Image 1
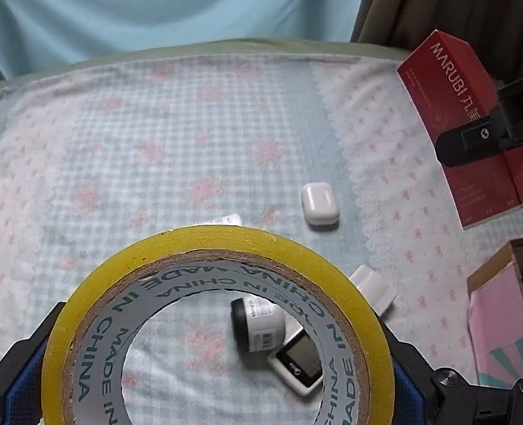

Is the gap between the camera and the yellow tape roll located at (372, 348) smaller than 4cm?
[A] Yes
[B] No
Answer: B
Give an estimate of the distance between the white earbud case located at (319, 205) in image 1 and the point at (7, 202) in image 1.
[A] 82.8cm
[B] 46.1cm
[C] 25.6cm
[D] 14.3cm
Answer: B
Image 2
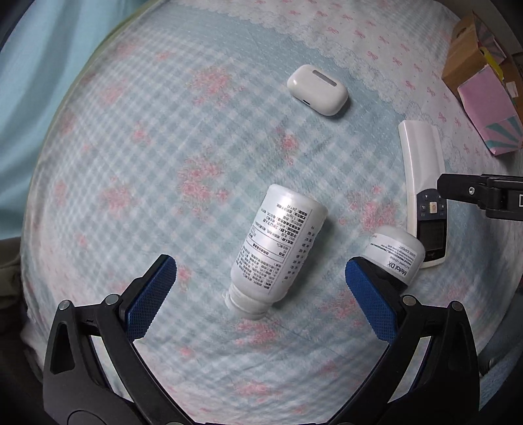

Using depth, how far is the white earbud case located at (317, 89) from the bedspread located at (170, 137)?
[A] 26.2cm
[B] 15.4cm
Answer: B
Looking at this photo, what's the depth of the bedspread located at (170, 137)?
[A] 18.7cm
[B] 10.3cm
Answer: A
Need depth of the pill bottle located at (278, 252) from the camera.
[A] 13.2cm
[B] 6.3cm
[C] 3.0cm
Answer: A
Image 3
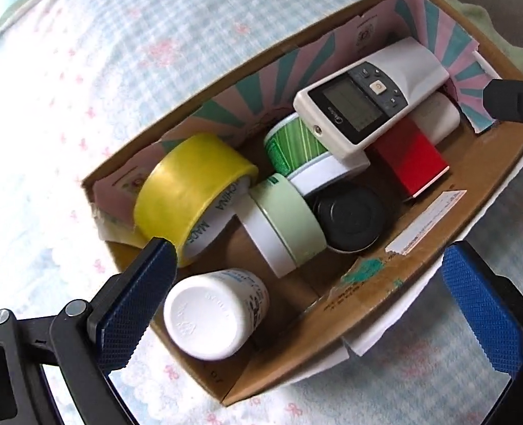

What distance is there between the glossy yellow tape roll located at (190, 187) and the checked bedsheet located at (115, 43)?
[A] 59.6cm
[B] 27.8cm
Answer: B
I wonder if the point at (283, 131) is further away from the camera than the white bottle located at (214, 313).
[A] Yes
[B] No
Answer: A
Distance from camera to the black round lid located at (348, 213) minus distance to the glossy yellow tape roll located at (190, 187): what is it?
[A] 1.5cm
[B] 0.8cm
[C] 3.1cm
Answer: C
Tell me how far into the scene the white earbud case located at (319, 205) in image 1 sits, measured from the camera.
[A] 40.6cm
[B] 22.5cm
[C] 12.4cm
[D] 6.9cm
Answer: A
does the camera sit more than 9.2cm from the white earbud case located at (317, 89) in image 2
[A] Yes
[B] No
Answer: A
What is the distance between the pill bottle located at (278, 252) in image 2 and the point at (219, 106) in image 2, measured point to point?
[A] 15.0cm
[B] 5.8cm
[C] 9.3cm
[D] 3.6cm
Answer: A
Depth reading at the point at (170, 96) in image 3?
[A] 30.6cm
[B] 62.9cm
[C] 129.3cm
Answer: A
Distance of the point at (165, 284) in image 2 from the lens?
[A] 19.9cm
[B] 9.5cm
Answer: B
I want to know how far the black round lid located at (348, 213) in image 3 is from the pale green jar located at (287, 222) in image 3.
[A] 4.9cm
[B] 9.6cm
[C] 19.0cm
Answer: A
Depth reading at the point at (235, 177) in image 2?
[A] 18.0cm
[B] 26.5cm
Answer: A
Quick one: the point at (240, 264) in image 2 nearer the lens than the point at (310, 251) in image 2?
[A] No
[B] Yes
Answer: B
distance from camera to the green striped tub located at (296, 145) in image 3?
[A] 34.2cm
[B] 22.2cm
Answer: B
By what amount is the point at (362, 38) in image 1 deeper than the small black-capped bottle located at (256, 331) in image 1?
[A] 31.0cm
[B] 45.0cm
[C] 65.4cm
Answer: B
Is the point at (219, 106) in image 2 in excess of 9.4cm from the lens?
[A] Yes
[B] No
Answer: A
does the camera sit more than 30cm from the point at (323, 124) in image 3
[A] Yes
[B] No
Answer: B
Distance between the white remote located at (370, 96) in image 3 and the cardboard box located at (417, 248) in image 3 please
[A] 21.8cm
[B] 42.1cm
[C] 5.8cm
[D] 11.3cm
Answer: D
